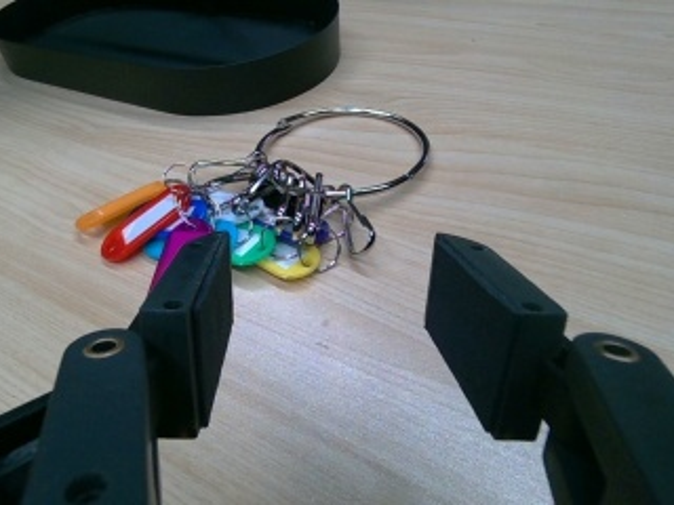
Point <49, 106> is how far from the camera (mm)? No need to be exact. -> Roughly 291 millimeters from the viewpoint.
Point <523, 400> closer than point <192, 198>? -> yes
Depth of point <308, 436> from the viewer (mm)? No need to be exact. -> It's roughly 136 millimeters from the lens.
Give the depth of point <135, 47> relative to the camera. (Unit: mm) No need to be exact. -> That's 350 millimeters.
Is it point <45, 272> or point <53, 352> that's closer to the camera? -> Point <53, 352> is nearer the lens.
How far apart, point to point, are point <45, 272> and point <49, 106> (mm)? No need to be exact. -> Roughly 166 millimeters.
